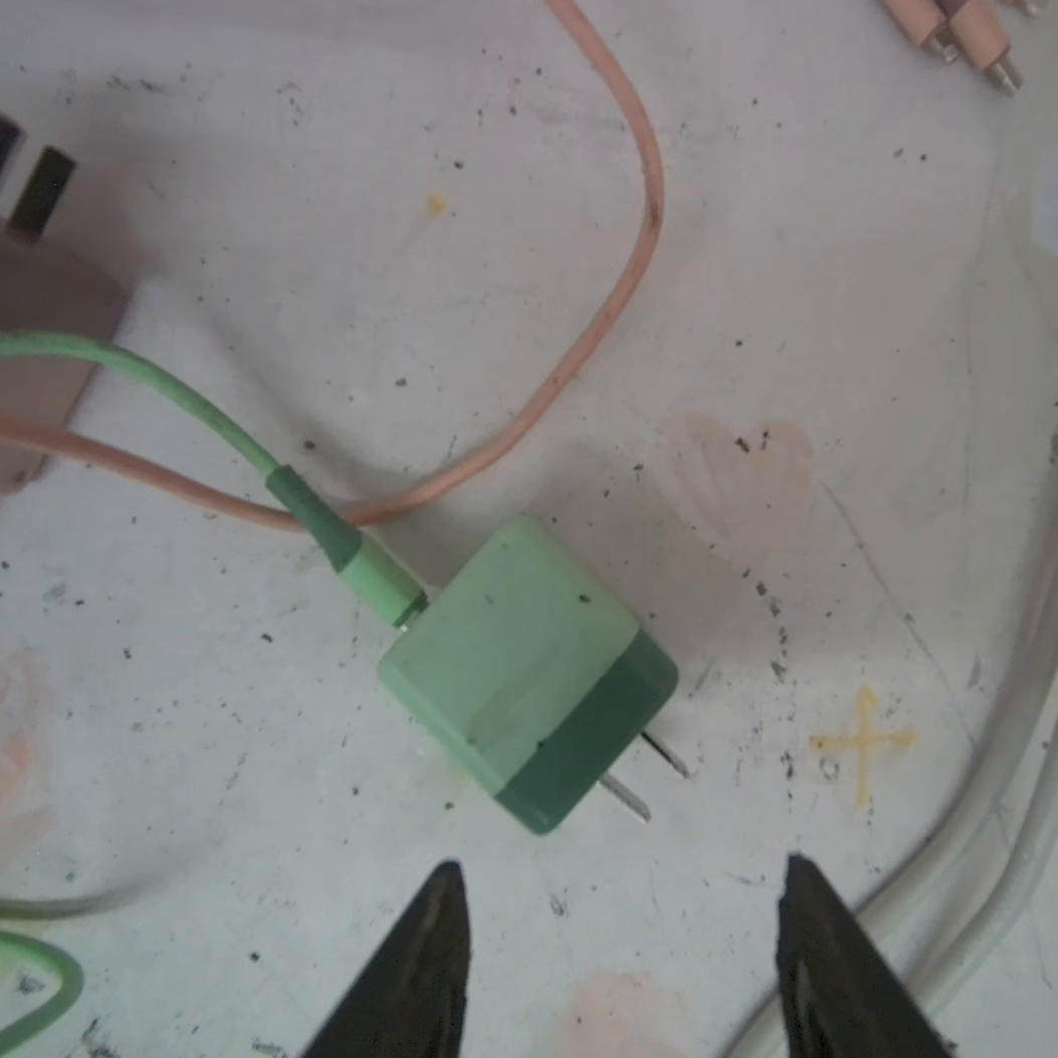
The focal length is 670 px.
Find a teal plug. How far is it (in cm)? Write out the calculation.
Position in the image: (525, 667)
Edges: (443, 592), (617, 756)
Apparent size = sqrt((617 - 443)**2 + (756 - 592)**2) = 239 px
Physical size ~ 4.3 cm
Depth = focal length * physical size / apparent size = 670 * 4.3 / 239 = 12.1 cm
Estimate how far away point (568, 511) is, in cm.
15.1
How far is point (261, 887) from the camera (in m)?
0.15
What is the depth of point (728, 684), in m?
0.16
